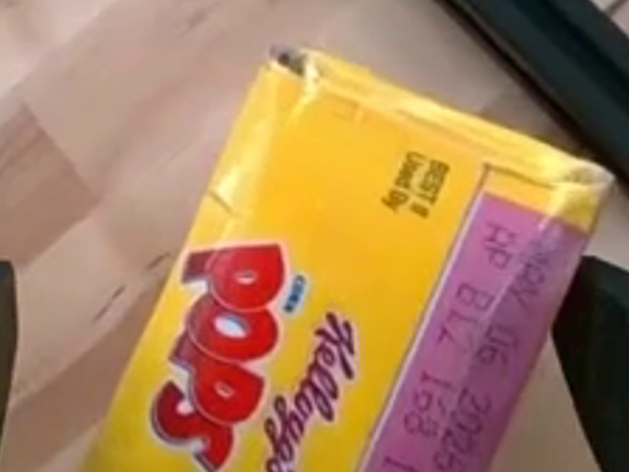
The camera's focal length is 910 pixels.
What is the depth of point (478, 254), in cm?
10.2
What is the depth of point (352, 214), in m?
0.107
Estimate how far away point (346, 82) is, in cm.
11.0
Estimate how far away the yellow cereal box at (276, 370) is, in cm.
10.4
